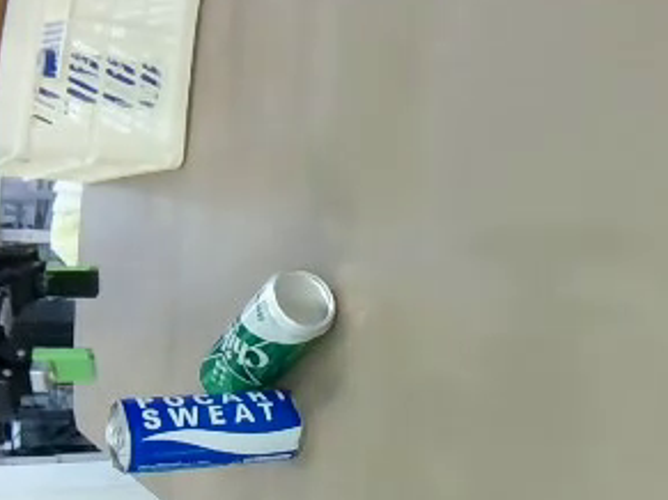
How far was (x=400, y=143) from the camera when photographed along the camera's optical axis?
1.585 feet

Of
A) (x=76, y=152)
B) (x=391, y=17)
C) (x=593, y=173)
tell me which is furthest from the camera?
(x=76, y=152)

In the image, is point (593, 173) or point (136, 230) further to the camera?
point (136, 230)

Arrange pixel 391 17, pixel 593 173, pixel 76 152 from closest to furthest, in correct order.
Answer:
pixel 593 173 → pixel 391 17 → pixel 76 152

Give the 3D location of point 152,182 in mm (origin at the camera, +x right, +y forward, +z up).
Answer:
(-193, 879, 74)

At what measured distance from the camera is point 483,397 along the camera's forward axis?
15.91 inches

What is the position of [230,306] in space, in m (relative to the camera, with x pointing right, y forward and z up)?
(-0.084, 0.673, -0.044)

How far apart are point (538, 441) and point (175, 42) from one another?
1.764 feet

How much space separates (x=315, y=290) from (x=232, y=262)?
15.2 centimetres

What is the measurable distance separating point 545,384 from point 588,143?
0.363 feet

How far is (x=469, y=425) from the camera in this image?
412 mm

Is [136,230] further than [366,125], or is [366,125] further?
[136,230]

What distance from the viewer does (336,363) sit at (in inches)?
20.63

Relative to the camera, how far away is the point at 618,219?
1.107 feet

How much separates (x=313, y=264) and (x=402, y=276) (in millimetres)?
103

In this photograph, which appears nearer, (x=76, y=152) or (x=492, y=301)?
(x=492, y=301)

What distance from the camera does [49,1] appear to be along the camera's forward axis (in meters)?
0.707

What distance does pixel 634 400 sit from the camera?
1.054 ft

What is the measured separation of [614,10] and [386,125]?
0.178m

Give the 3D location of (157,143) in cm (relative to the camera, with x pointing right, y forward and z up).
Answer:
(-16.3, 75.8, 10.0)

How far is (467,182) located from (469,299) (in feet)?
0.199

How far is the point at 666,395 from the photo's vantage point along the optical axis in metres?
0.307

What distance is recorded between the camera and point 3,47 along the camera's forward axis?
70.0 cm
